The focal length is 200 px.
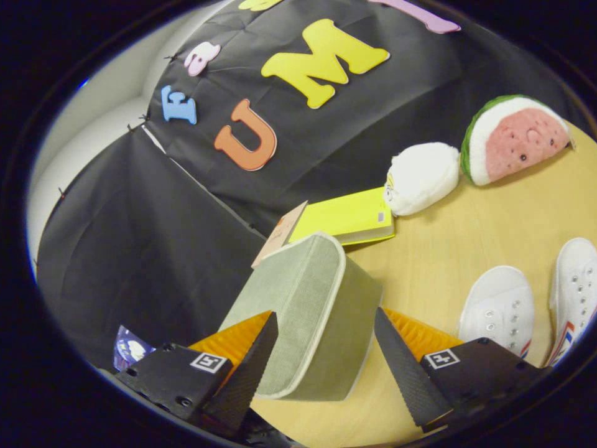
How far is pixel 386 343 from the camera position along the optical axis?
0.317 feet

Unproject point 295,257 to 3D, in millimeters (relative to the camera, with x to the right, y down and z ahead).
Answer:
(-5, 53, 272)

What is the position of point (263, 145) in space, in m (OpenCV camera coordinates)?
(-0.147, -0.353, 0.725)

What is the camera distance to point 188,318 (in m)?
0.823

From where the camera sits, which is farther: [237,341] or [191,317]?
[191,317]

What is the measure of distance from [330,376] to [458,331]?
0.170 metres

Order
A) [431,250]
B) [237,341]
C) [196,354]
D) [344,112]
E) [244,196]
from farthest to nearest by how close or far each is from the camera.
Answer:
[244,196] → [344,112] → [431,250] → [237,341] → [196,354]

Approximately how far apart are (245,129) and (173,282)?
34.93 inches

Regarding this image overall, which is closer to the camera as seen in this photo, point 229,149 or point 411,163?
point 411,163

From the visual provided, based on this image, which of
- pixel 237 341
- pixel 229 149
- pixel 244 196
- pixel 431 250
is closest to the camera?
pixel 237 341

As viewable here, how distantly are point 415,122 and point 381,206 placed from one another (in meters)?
0.338

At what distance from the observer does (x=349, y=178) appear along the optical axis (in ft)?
2.263

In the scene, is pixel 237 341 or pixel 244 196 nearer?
pixel 237 341

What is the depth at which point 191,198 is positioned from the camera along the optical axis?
3.167ft

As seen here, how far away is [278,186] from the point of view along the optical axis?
2.755 ft

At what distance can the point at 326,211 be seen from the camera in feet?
1.739

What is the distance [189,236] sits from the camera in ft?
3.059

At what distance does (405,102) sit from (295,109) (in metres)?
0.359

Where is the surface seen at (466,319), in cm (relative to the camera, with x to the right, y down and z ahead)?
(19.6, 13.3, 14.7)

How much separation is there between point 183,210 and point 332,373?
1.044 meters

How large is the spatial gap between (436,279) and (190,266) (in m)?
1.028

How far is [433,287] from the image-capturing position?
227mm

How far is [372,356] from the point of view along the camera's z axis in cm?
21.1
